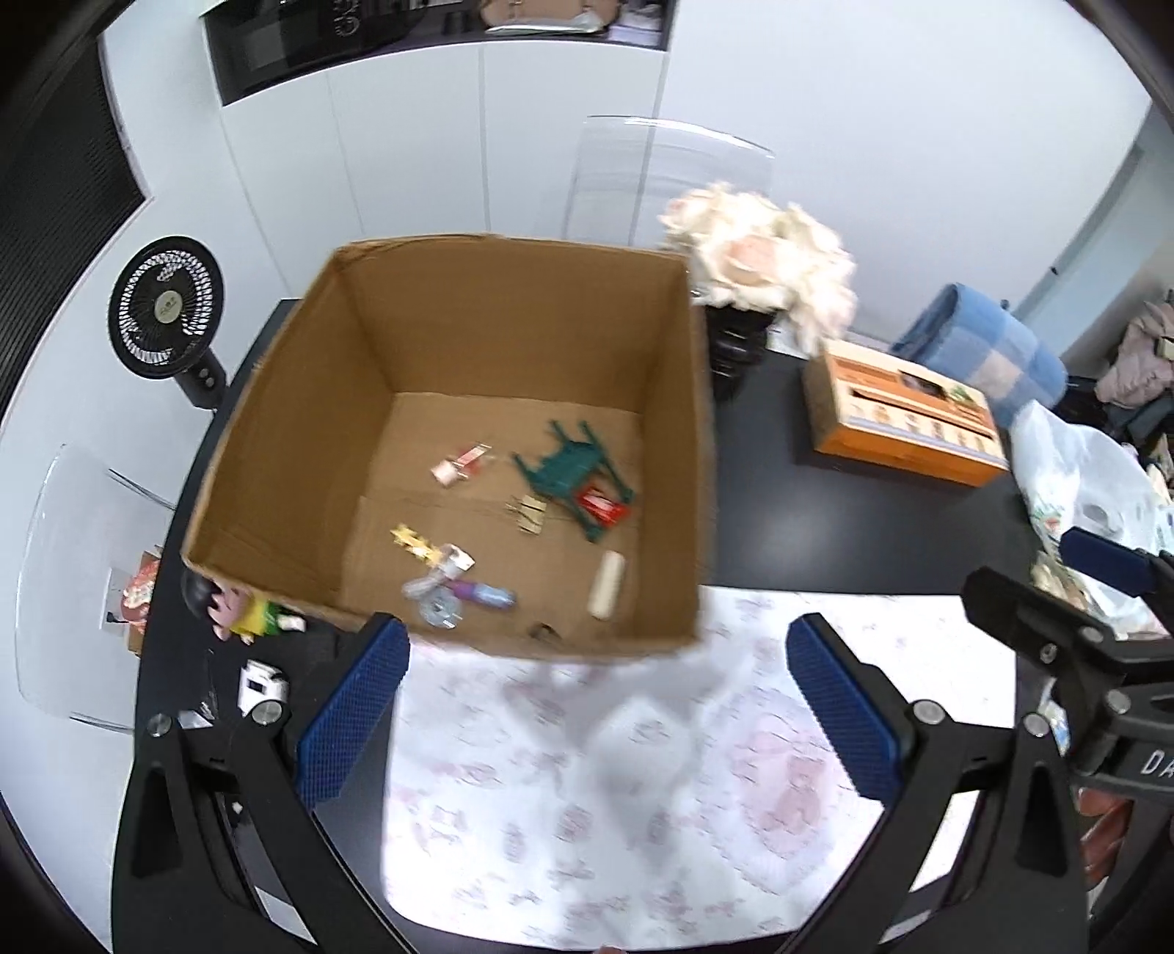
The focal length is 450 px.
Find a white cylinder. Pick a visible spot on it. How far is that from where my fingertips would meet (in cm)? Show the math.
Where the fingertips would meet: at (595, 603), depth ≈ 13.1 cm
White cylinder: at (607, 584), depth ≈ 38.5 cm
Ahead = object depth − fingertip depth = 38.5 − 13.1 = 25.4 cm
Right of the fingertips ≈ 1.0 cm
Down from the fingertips ≈ 5.1 cm
Total distance = √(ahead² + right² + down²) = √(25.4² + 1.0² + 5.1²) = 25.9 cm
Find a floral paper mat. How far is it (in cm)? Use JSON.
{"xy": [588, 793], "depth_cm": 32.5}
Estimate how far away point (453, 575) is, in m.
0.376
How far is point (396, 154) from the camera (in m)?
0.861
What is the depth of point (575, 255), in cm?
29.5
